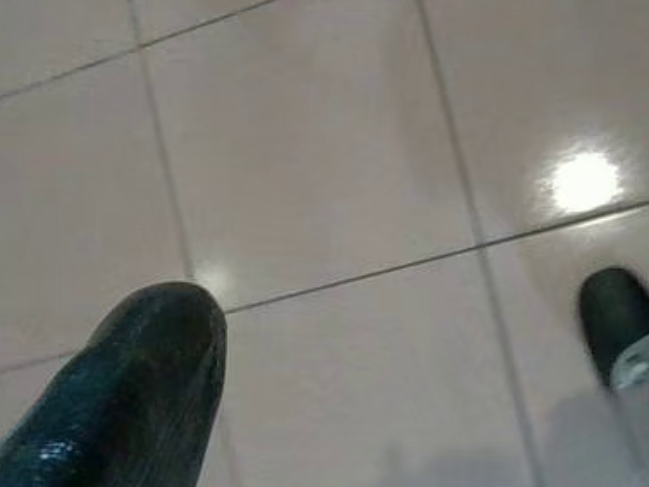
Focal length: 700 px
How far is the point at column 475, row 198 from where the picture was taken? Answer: 0.648 m
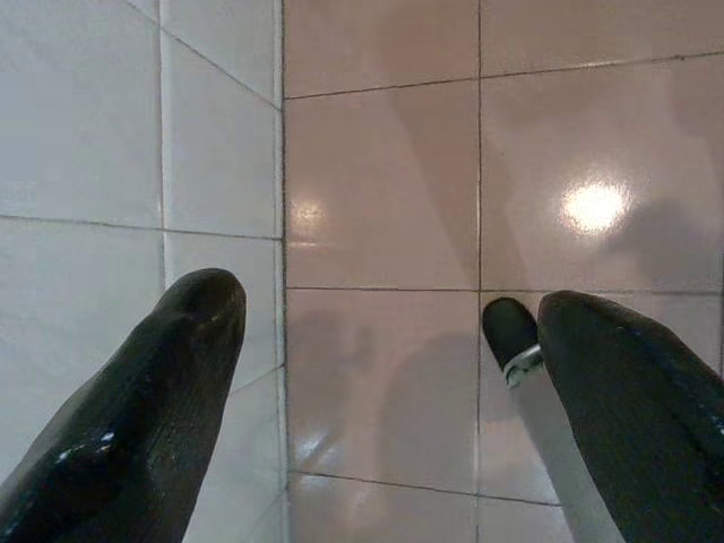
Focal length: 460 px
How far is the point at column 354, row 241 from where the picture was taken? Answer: 0.689 m
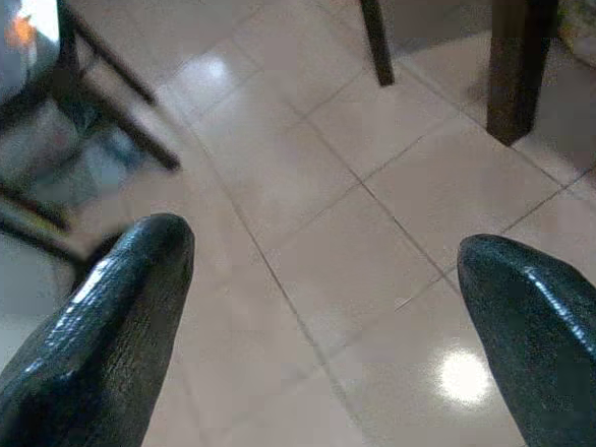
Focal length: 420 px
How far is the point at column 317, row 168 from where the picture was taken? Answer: 1.051 m
